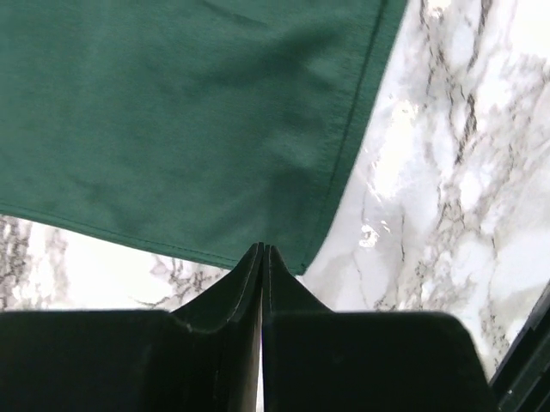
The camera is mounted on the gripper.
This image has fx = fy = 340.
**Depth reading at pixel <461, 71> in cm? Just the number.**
14.0

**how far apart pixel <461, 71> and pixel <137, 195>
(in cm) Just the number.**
16.4

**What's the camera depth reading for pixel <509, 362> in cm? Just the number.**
19.3

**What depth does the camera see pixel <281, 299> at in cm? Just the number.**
8.6

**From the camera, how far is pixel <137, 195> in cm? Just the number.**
17.8

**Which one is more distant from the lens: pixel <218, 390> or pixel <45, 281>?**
pixel <45, 281>

